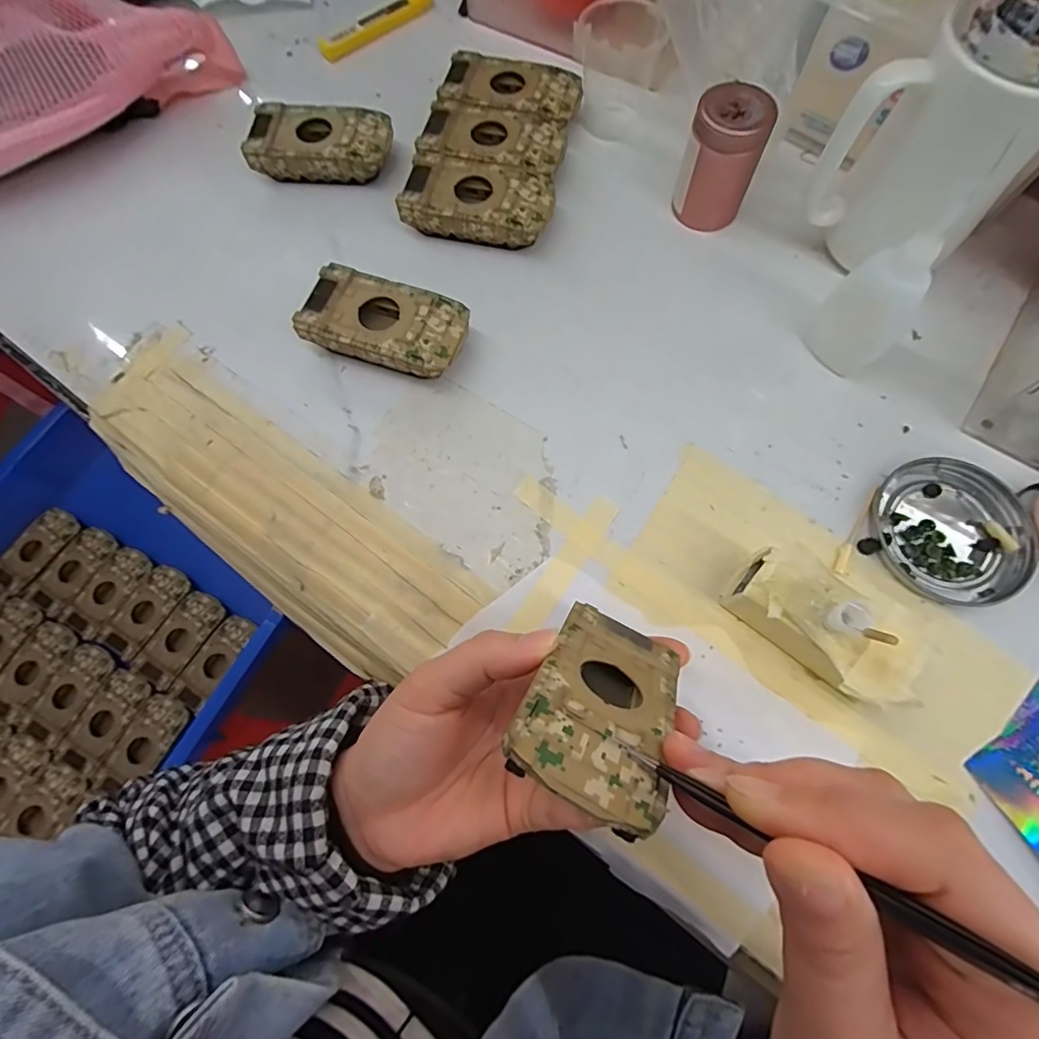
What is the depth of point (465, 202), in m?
0.33
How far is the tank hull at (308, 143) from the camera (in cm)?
36.7
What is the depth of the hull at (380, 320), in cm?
31.8
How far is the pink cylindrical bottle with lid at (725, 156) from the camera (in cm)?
32.6
